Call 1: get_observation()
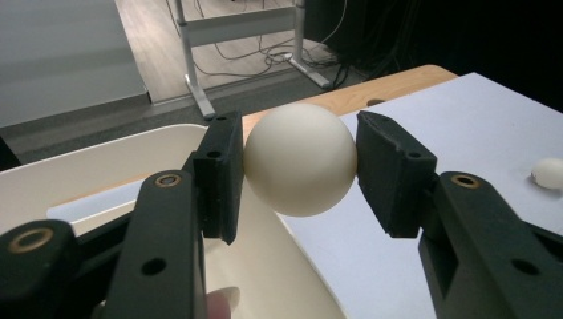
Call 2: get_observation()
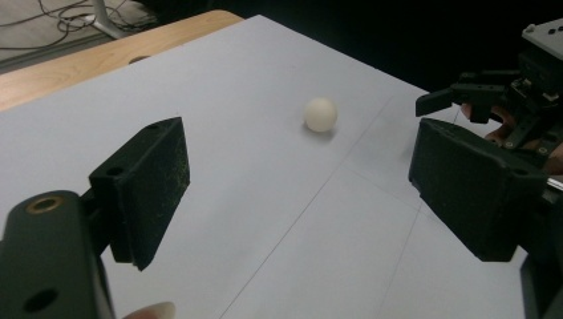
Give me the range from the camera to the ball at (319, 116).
~32.1 cm
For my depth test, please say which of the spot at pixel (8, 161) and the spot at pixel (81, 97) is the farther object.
the spot at pixel (81, 97)
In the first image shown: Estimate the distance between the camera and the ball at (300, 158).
~10.5 cm
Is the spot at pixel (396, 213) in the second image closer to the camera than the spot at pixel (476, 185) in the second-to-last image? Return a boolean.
false
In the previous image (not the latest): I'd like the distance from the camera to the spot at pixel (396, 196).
~8.5 cm
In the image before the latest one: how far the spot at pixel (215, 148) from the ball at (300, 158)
~3.2 cm
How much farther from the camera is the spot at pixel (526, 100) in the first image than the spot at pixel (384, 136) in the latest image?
18.0 cm
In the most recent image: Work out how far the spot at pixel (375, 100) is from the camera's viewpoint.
~42.2 cm
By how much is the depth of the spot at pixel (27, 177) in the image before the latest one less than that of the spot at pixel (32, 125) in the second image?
9.6 cm
